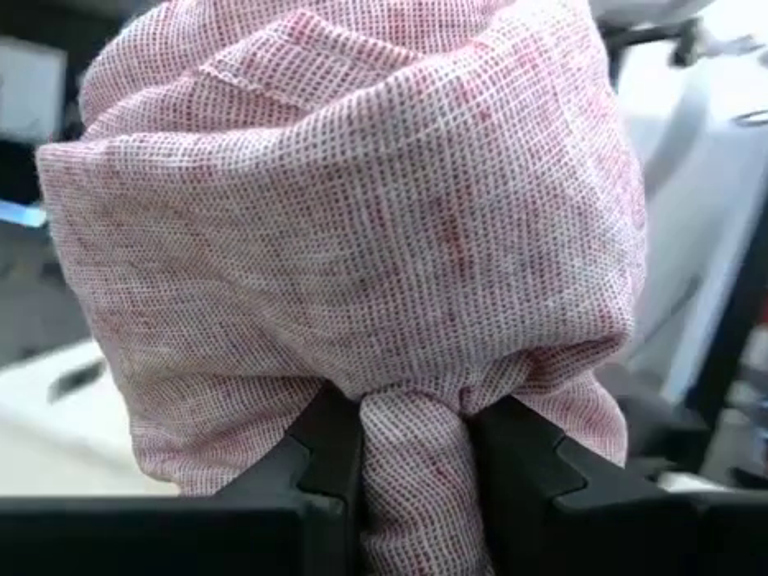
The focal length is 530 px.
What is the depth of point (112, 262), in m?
0.093
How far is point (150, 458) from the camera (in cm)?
10.6
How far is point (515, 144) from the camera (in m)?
0.075
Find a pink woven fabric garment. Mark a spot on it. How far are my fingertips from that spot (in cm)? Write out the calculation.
Where the fingertips would meet: pixel (409, 394), depth ≈ 11.0 cm
Pink woven fabric garment: pixel (356, 232), depth ≈ 7.5 cm
Forward = object depth - fingertip depth = 7.5 - 11.0 = -3.5 cm
Right of the fingertips ≈ -1.1 cm
Down from the fingertips ≈ -2.9 cm
Total distance = √(forward² + right² + down²) = √((-3.5)² + (-1.1)² + (-2.9)²) = 4.7 cm
